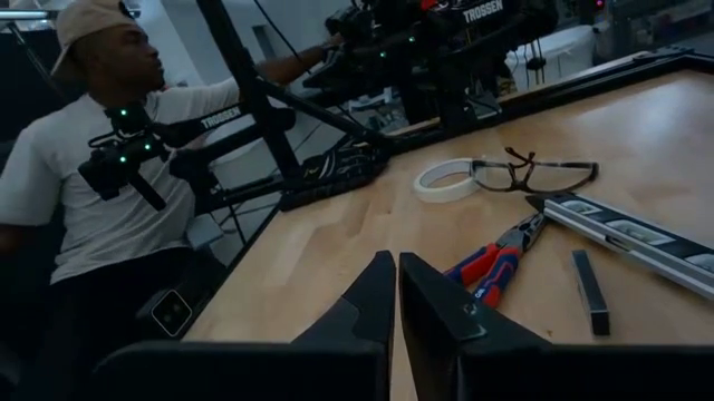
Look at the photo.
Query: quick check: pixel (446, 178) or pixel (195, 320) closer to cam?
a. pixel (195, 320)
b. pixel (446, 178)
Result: a
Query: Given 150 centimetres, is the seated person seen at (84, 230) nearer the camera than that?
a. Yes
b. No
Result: a
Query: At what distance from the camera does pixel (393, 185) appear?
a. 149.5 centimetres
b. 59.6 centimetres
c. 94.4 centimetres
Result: b
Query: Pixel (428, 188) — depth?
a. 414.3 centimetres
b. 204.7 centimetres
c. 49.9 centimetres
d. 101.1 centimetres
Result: c
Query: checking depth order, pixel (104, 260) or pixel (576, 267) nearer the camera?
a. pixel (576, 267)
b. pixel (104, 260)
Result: a
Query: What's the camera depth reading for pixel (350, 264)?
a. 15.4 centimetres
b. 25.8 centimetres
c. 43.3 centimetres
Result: c
